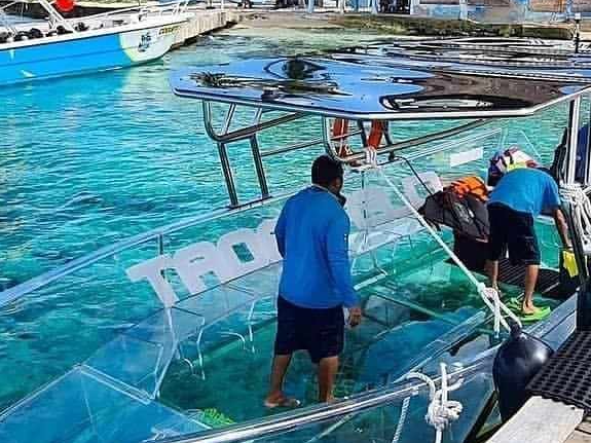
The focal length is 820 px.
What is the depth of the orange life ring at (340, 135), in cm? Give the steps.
Endpoints: (340, 118), (341, 157)
Real size ~ 33.7 cm
Apparent size = sqrt((341 - 340)**2 + (157 - 118)**2) = 39 px
Distance from the camera = focal length * real size / apparent size = 820 * 33.7 / 39 = 708.6 cm
